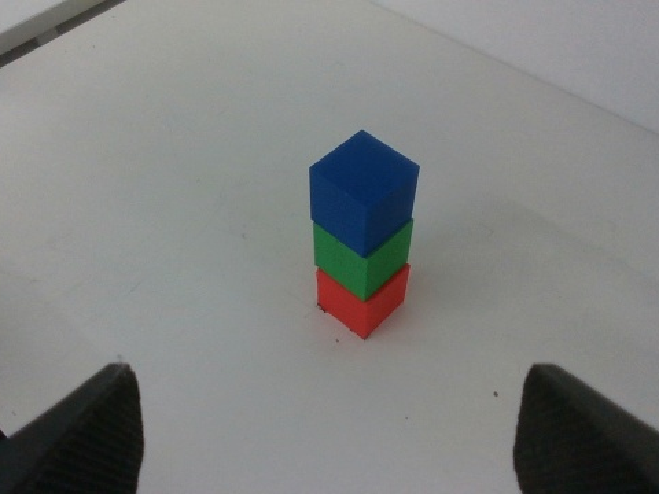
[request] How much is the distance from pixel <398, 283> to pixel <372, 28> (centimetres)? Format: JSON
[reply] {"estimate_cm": 40.6}
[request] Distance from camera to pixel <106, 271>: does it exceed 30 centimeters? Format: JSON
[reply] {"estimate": true}
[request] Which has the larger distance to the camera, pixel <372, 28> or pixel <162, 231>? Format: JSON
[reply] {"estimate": "pixel <372, 28>"}
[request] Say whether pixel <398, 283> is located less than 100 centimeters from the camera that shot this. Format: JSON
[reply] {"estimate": true}
